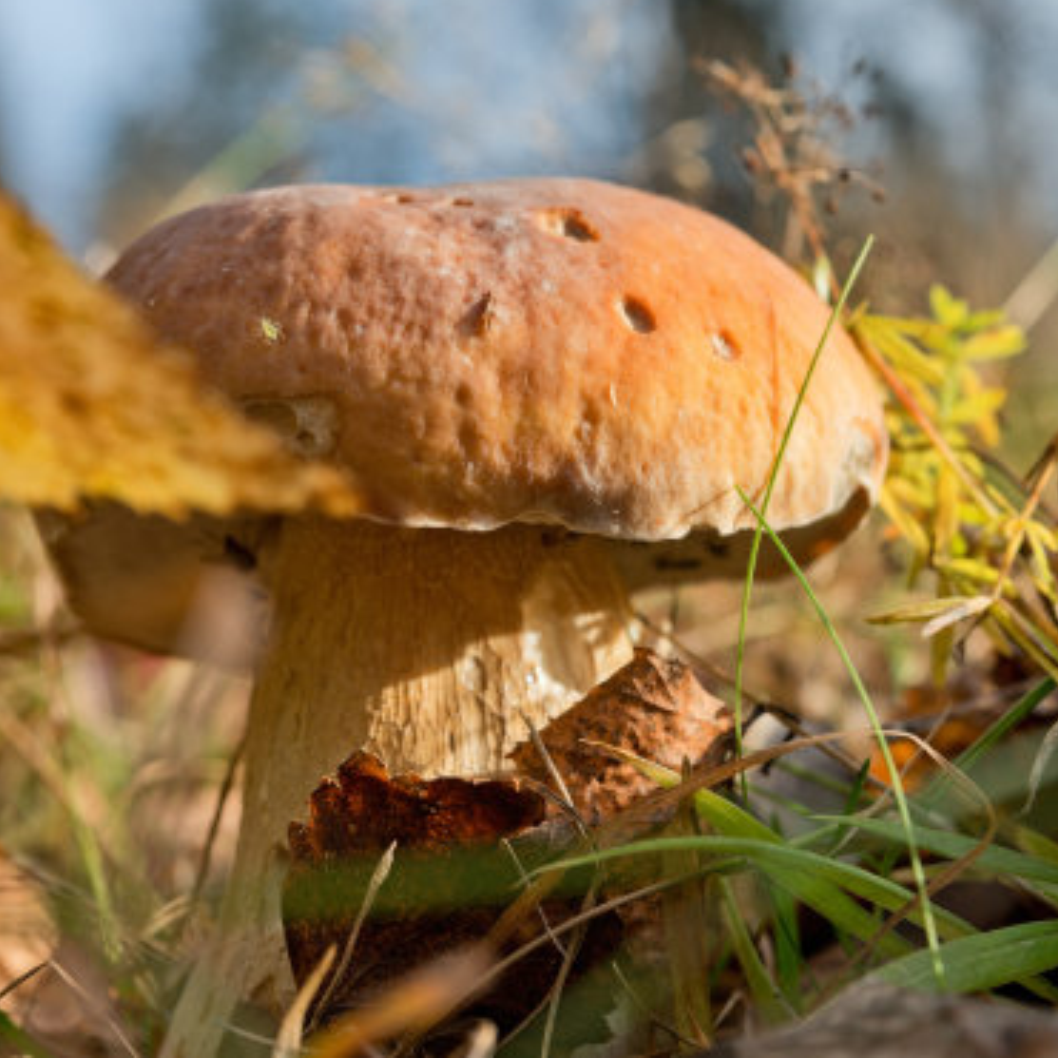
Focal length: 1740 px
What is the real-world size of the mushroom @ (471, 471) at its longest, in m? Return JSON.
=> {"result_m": 0.11}
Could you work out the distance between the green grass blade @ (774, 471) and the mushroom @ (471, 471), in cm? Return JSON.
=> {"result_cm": 3}
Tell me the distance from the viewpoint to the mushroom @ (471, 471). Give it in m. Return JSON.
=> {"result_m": 0.19}
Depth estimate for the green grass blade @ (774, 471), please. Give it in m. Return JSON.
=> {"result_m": 0.19}
